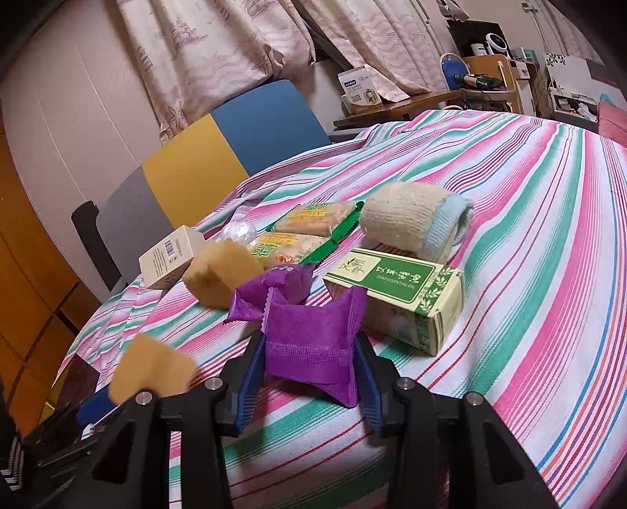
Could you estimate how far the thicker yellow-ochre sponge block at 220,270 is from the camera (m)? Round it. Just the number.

0.18

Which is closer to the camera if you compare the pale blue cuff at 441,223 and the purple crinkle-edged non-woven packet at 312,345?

purple crinkle-edged non-woven packet

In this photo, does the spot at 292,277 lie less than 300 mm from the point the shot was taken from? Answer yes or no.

Yes.

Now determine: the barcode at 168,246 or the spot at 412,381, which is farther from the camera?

barcode at 168,246

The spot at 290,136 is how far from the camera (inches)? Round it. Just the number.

34

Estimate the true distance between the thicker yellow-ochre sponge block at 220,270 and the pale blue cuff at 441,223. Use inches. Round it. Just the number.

6

